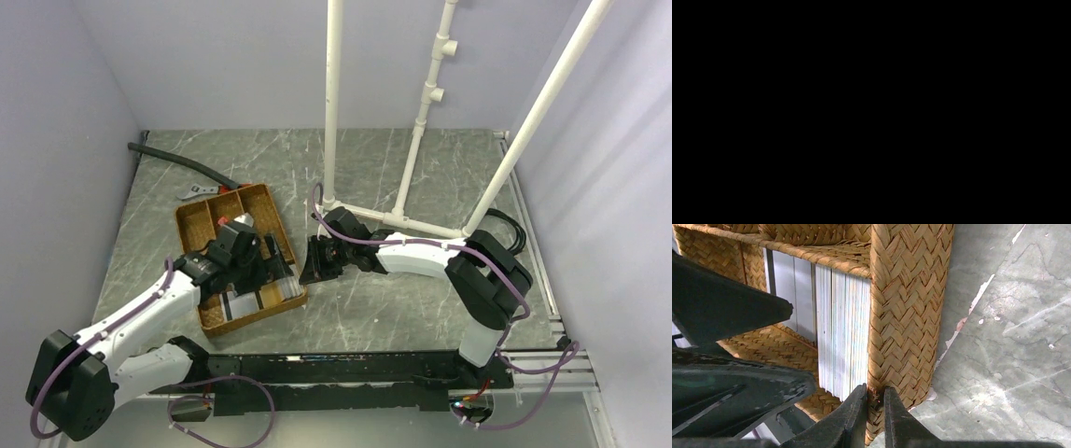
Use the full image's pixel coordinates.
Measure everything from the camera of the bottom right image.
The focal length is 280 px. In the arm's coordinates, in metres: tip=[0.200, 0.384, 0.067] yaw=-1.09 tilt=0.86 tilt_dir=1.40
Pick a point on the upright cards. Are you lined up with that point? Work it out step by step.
Upright cards: at (843, 325)
Going straight down, the gripper lands at: (931, 363)
Offset right in the image ≈ -0.023 m
Offset up in the image ≈ 0.031 m
Image right, in the arm's axes = (cos(yaw), sin(yaw)) = (cos(-1.09), sin(-1.09)) = (0.462, -0.887)
Image up, in the arm's axes = (-sin(yaw), cos(yaw)) = (0.887, 0.462)
Move = offset right · image right + offset up · image up = -0.023 · (0.462, -0.887) + 0.031 · (0.887, 0.462) = (0.017, 0.035) m
New position = tip + move = (0.200, 0.384) + (0.017, 0.035) = (0.217, 0.419) m
Length of the move = √(0.017² + 0.035²) = 0.039 m
Lined up (within 0.02 m)? 0.039 ≥ 0.02, so no
